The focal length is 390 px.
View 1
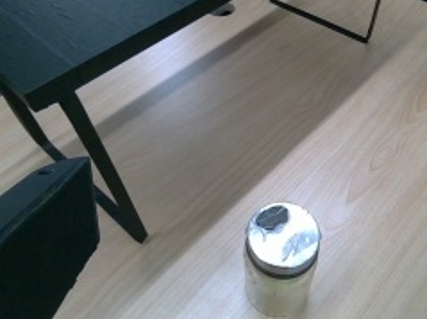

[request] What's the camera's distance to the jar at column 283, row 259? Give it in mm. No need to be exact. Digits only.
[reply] 257
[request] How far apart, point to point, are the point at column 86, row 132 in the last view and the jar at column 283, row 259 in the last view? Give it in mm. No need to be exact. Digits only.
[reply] 156
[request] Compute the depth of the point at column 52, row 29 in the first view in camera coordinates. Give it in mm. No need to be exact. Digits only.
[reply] 249
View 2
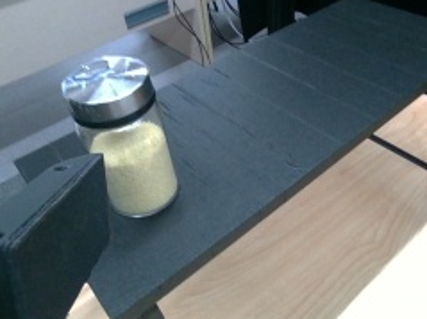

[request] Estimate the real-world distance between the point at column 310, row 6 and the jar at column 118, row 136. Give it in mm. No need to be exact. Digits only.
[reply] 1677
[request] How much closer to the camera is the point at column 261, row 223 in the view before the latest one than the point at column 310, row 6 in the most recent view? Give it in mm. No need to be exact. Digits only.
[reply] 1402
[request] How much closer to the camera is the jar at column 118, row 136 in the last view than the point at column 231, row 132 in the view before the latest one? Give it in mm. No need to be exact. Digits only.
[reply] 240
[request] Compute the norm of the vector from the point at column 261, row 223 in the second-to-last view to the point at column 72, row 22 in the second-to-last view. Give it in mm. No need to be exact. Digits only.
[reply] 185
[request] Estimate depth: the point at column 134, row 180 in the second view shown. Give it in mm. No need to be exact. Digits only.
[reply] 236
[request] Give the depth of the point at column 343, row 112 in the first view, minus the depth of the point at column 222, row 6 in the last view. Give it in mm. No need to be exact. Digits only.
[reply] -1691
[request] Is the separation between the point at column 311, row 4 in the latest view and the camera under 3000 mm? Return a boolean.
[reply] true
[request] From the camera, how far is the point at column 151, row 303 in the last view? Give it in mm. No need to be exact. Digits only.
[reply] 222
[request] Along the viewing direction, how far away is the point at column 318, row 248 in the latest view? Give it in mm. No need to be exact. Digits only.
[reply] 455
